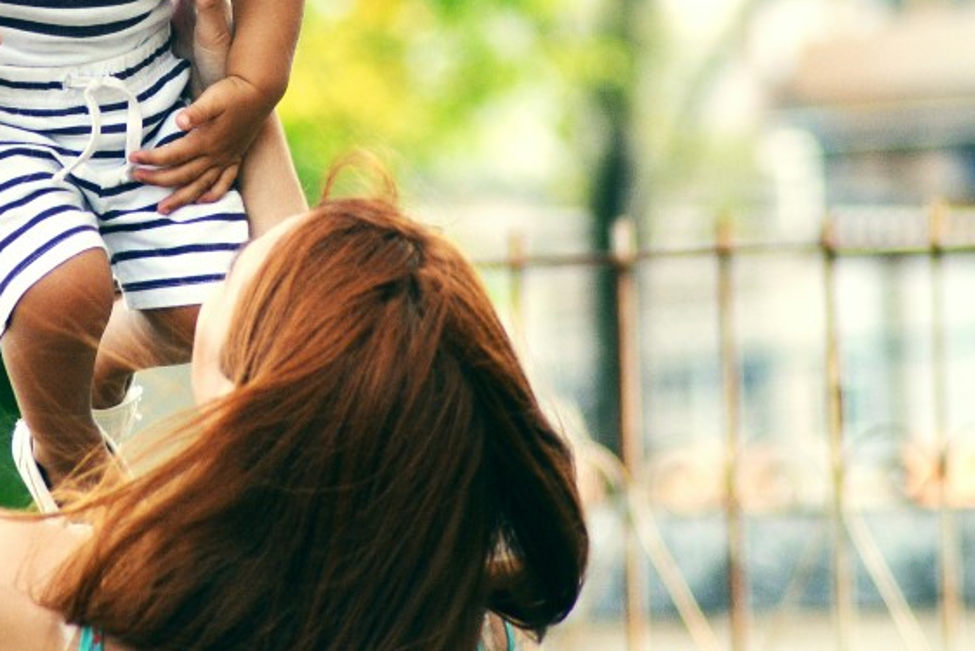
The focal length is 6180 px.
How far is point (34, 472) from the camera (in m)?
4.449
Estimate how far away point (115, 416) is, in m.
4.652
